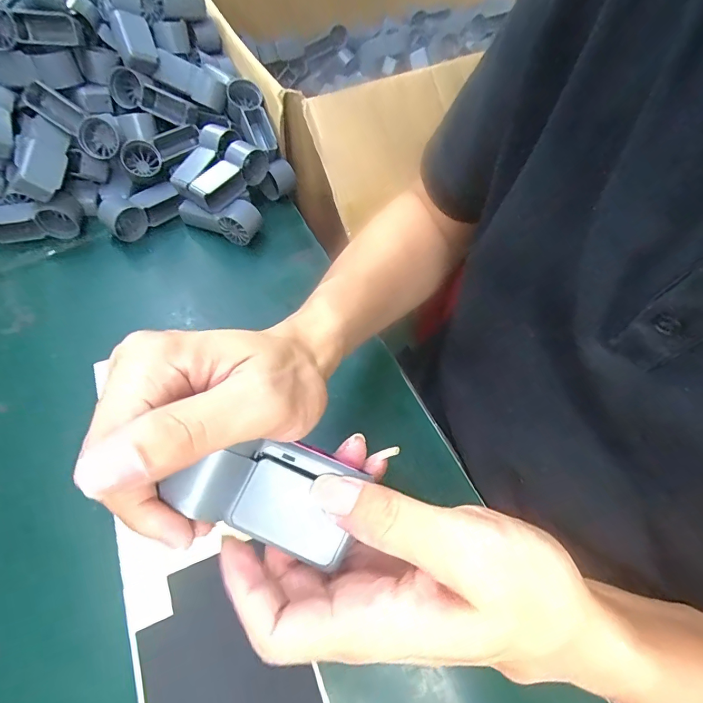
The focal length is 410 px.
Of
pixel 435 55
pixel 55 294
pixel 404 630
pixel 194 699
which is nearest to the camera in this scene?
pixel 404 630

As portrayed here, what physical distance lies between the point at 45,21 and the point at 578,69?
1.706 ft

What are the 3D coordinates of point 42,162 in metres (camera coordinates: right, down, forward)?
(-0.323, -0.198, 0.434)

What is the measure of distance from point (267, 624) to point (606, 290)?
0.748 ft

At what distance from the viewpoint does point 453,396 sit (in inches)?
13.31

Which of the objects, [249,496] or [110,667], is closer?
[249,496]

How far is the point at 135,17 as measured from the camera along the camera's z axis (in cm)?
49.3

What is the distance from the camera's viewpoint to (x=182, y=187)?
0.458 meters

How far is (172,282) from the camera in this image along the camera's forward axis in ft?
1.420

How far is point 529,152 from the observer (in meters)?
0.236

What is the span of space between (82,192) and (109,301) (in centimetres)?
15.0

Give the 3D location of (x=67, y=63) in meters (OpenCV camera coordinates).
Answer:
(-0.318, -0.322, 0.464)

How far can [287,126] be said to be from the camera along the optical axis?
476mm

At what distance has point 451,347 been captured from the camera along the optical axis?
334 millimetres

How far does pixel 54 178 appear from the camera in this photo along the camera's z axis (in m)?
0.445

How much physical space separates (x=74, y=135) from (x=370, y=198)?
1.096ft

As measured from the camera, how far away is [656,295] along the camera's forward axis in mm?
195

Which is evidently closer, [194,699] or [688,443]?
[688,443]

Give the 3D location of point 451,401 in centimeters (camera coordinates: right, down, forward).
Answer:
(8.2, 4.1, 34.1)

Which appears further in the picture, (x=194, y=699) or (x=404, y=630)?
(x=194, y=699)

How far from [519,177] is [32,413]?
0.424 m

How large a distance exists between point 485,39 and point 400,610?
3.296 ft

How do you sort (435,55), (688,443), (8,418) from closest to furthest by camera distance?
1. (688,443)
2. (8,418)
3. (435,55)
